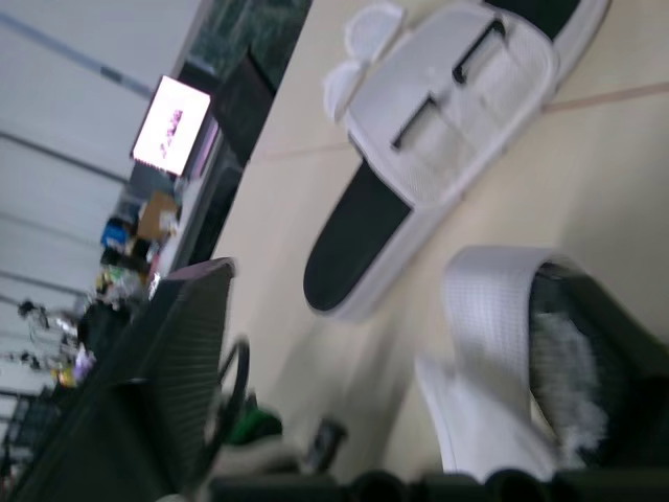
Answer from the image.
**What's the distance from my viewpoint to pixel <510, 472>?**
Around 5.6 centimeters.

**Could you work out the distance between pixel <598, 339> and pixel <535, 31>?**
Around 21.8 centimeters.

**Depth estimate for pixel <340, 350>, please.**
Around 30.6 centimeters.

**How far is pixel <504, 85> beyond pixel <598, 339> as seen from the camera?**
Around 17.1 centimeters.

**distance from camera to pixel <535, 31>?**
Around 22.2 centimeters.

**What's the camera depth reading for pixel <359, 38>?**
Around 37.2 centimeters.

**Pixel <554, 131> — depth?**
Around 21.5 centimeters.

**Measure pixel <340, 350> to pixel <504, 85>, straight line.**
Around 20.8 centimeters.

